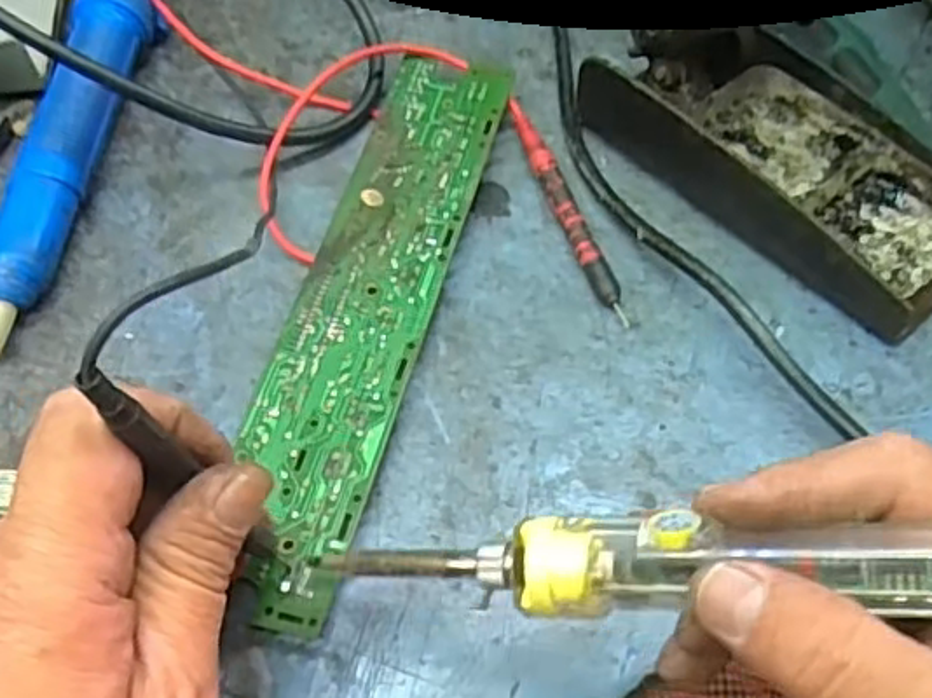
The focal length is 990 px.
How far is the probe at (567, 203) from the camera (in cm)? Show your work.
Edges: (510, 97), (628, 329)
Actual span ≈ 10.3 cm
Span in the image = √((628 − 510)² + (329 − 97)²) = 260 px
Depth = focal length × actual span / span in the image = 990 × 10.3 / 260 = 39.2 cm
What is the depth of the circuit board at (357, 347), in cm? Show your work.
Edges: (451, 67), (256, 624)
Actual span ≈ 21.6 cm
Span in the image = √((451 − 256)² + (624 − 67)²) = 590 px
Depth = focal length × actual span / span in the image = 990 × 21.6 / 590 = 36.2 cm
